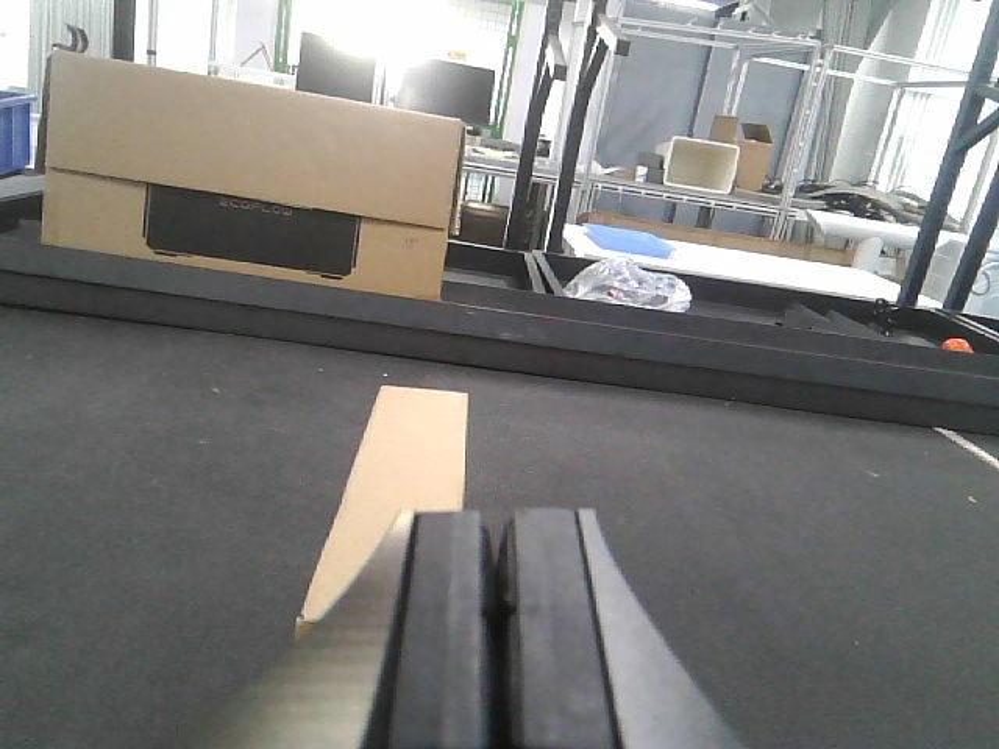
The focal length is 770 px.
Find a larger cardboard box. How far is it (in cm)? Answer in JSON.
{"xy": [178, 167], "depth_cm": 91.4}
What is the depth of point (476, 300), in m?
1.19
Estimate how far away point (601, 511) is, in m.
0.67
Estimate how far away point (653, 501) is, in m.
0.71
